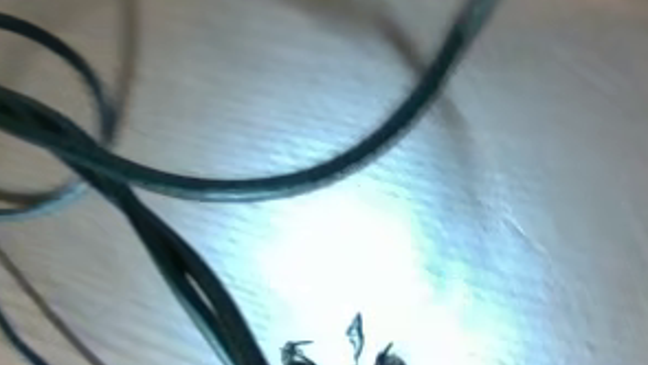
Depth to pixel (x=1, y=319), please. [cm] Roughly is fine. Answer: 29
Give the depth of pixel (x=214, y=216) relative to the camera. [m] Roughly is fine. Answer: 0.24
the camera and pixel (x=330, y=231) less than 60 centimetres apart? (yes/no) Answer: Yes.
